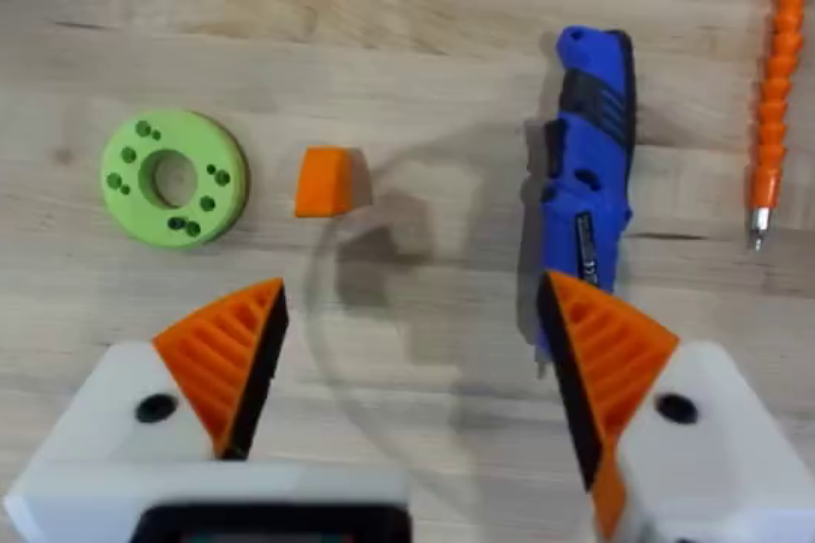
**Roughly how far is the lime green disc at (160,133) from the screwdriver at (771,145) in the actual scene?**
Around 15.1 inches.

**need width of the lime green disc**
Around 3.6 inches.

